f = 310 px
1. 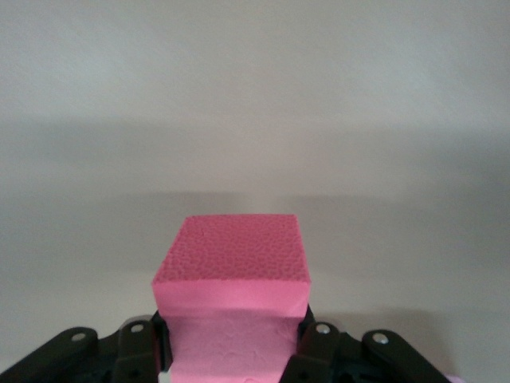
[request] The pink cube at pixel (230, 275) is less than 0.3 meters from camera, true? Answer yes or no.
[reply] Yes
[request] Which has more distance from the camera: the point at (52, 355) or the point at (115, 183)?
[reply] The point at (115, 183)
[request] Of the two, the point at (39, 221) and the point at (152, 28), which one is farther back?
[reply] The point at (39, 221)
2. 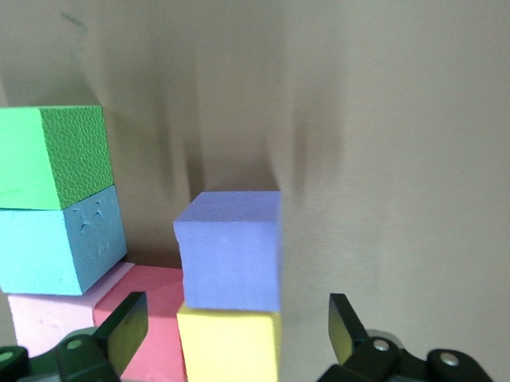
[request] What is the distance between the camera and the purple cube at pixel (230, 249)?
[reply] 0.178 meters
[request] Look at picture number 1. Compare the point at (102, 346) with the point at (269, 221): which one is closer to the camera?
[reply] The point at (102, 346)
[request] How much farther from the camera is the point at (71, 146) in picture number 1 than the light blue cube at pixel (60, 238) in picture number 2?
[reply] 0.056 meters
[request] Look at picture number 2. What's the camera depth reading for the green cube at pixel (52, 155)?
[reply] 0.178 meters
